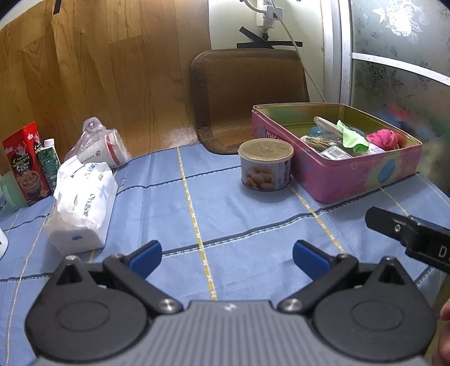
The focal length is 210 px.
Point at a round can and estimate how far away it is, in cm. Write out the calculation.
Location: (265, 164)
Opposite edges: (240, 162), (290, 167)
Size in pixels = √((290 - 240)² + (167 - 162)²) = 50 px
Actual size ≈ 7.2 cm
Depth = focal length × actual size / size in pixels = 210 × 7.2 / 50 = 30.2 cm
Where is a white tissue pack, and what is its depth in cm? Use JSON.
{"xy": [81, 203], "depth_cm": 21.9}
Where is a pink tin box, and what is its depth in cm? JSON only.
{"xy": [351, 180], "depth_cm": 25.7}
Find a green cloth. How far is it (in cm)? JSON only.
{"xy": [353, 137], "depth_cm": 30.7}
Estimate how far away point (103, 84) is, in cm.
38.5
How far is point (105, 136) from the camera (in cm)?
39.1
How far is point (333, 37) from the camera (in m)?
0.471
